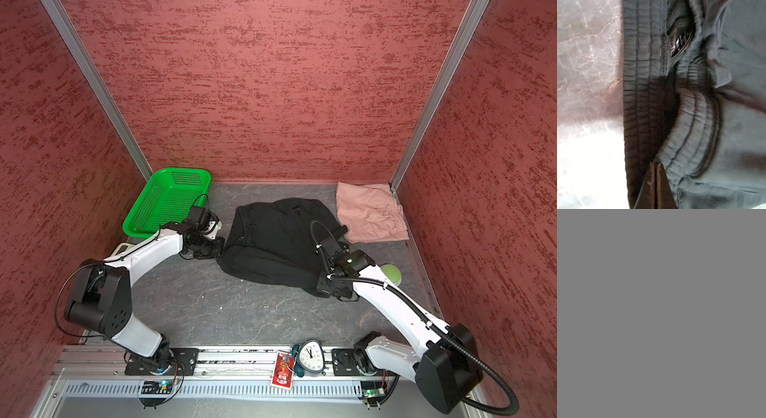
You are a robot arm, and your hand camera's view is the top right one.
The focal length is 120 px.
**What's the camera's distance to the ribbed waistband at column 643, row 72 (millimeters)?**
About 132 mm.

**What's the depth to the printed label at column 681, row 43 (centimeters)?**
About 13.4 cm.

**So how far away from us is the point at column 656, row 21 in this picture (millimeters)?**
About 130 mm.

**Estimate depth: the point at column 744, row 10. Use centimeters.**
About 15.5 cm.

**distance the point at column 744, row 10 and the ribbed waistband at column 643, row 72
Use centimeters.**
About 15.1 cm.

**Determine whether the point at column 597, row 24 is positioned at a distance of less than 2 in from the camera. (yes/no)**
No.

